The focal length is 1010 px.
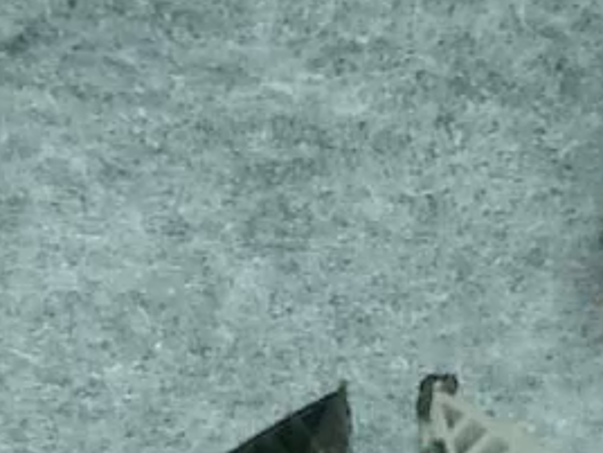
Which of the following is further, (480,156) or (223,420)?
(223,420)

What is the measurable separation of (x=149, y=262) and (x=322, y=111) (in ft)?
0.118

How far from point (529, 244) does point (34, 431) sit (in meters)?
0.087

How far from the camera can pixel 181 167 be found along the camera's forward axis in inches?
5.95

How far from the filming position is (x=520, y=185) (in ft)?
0.476

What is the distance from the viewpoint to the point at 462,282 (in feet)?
0.497

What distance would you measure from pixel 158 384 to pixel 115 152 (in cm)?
3.9

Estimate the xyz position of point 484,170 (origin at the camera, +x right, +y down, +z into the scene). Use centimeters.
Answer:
(2.6, -0.8, 14.5)

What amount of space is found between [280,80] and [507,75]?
0.032 metres

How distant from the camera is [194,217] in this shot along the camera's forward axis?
0.504 feet

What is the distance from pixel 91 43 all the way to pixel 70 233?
2.9 cm

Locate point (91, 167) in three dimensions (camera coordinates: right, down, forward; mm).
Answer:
(-31, -9, 153)

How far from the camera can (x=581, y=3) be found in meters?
0.135

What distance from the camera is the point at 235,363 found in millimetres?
161

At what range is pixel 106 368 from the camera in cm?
16.5

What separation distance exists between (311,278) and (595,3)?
0.186 feet

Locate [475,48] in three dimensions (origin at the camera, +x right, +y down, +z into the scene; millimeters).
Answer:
(24, -24, 139)

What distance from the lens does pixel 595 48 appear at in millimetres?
137

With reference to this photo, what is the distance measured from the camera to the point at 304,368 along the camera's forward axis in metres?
0.160

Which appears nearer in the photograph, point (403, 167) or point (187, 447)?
point (403, 167)
